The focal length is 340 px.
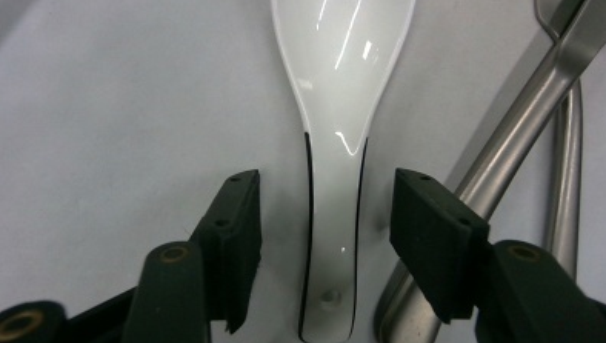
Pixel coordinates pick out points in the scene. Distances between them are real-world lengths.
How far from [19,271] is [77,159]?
0.039 m

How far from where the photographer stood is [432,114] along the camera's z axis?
113 millimetres

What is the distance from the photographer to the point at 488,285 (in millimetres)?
63

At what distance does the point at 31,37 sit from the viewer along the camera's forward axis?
102 millimetres

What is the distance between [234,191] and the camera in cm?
8.2

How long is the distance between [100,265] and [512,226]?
13.8 centimetres

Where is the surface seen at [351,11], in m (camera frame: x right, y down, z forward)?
(0.014, -0.047, 0.097)

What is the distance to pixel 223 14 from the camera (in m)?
0.107

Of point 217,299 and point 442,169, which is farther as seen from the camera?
point 442,169

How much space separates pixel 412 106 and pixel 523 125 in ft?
0.128

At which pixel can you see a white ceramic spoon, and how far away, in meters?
(336,103), 0.099 meters

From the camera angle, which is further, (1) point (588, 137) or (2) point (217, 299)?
(1) point (588, 137)

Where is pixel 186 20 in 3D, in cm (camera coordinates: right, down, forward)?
(-3.7, -4.8, 10.6)

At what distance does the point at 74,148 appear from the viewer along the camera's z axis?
10.4 cm

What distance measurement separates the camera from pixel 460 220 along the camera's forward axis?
6.8cm

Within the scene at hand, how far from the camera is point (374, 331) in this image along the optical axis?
0.112 metres

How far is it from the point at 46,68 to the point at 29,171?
0.107ft
